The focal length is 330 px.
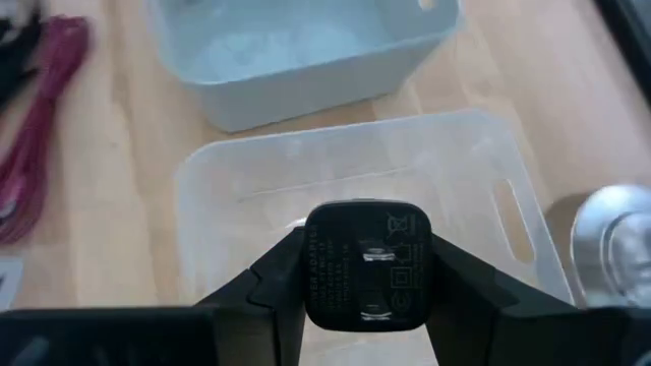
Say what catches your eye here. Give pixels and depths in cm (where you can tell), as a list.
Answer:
- small black cube (366, 265): 8.0 cm
- clear bin (306, 193)

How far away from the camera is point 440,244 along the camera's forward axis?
0.088 meters

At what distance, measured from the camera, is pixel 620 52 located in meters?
0.332

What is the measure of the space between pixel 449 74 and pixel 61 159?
309mm

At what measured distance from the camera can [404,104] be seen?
0.912 feet

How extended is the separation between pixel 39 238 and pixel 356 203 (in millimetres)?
234

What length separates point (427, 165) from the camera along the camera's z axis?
26.8 cm

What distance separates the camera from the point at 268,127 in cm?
25.6

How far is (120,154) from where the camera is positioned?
0.759 ft

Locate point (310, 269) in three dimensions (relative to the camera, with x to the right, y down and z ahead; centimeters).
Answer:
(-0.4, 2.1, 8.1)

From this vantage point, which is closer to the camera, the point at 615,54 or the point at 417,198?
the point at 417,198

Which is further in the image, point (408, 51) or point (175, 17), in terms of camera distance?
point (175, 17)

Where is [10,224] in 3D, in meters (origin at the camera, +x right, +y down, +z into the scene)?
(-0.201, 0.026, 0.208)

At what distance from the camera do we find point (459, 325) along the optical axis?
70 millimetres

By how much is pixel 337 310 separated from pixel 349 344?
165 millimetres

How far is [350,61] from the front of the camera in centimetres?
20.0

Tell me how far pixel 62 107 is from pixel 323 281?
253 millimetres

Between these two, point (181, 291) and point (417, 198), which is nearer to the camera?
point (181, 291)
